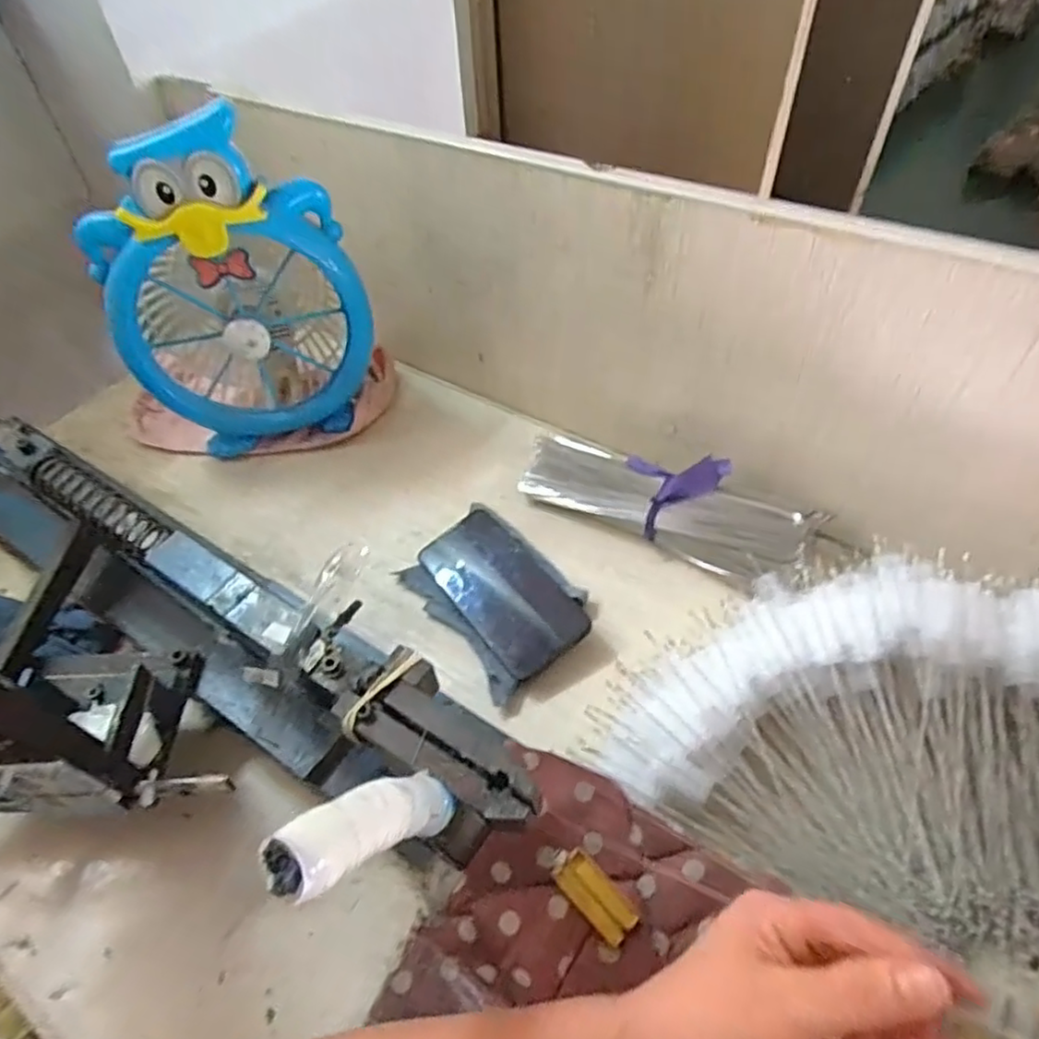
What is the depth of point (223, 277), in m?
0.570
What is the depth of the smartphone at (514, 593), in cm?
56.8
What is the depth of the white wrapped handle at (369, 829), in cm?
26.4
